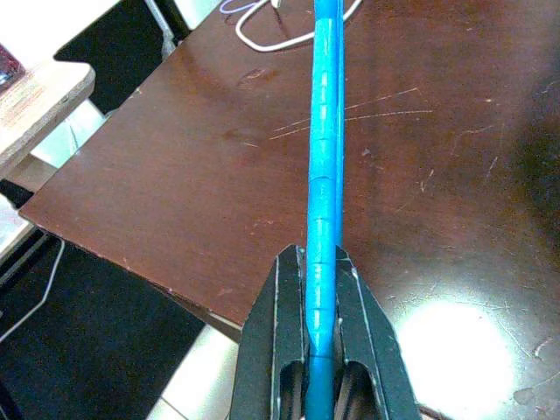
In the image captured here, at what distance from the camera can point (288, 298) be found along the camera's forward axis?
84 millimetres

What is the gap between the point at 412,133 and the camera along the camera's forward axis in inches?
9.41

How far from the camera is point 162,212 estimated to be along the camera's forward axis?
27.9cm

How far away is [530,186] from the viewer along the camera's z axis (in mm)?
191

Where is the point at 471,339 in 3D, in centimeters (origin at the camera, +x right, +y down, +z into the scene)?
(8.5, 5.8, 16.0)

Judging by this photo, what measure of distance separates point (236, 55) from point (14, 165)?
0.964ft

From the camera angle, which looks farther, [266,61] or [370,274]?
[266,61]

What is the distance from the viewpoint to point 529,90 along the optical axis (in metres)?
0.228

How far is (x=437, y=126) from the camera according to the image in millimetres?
235

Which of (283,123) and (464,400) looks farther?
(283,123)

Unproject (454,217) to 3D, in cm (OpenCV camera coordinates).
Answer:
(9.4, 0.4, 19.5)

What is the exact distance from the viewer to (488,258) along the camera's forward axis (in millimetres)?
177

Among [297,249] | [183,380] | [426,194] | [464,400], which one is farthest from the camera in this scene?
[183,380]

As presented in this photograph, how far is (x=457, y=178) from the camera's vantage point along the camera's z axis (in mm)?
208

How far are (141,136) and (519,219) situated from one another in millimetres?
320

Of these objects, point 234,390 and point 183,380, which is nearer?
point 234,390

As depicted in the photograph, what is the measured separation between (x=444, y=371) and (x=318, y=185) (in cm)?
11.4

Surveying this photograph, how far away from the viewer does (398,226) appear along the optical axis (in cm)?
20.4

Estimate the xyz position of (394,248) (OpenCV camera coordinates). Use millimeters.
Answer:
(62, 21, 197)

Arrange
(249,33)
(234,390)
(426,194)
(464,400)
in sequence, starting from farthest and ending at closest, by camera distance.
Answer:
(249,33) → (426,194) → (464,400) → (234,390)

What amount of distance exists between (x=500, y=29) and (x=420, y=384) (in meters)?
0.263

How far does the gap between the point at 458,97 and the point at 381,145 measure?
63 mm

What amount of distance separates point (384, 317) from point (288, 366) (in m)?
0.026
